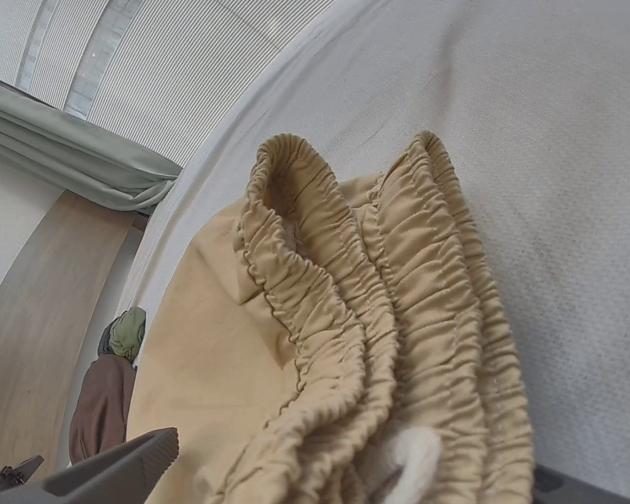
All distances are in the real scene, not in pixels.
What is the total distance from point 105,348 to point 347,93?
608mm

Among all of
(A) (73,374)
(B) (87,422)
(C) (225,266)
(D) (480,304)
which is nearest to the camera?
(D) (480,304)

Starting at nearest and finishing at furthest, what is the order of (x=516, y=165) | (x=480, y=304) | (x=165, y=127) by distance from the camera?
(x=480, y=304) < (x=516, y=165) < (x=165, y=127)

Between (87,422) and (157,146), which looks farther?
(157,146)

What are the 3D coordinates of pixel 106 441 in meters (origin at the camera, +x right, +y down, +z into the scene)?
(-0.330, 0.285, 0.279)

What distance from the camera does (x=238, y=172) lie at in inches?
13.77

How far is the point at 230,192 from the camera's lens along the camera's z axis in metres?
0.333

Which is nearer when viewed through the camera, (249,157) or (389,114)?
(389,114)

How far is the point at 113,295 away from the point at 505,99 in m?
1.286

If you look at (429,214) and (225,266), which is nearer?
(429,214)

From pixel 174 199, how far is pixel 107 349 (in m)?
0.543

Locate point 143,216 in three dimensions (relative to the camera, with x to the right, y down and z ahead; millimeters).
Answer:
(-879, -209, 1237)

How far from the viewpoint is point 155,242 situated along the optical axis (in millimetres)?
729

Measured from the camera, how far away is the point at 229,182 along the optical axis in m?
0.364

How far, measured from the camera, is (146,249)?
2.777 feet

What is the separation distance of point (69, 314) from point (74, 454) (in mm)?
658

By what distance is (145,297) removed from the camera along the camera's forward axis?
19.47 inches

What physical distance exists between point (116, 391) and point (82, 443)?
14.7 centimetres

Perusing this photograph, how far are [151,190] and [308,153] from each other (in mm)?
1316

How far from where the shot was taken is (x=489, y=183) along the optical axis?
0.093 meters

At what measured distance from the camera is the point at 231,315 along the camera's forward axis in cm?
13.0

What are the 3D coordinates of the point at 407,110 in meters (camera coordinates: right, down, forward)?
(0.055, -0.085, 0.150)

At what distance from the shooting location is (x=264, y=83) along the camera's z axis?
618mm
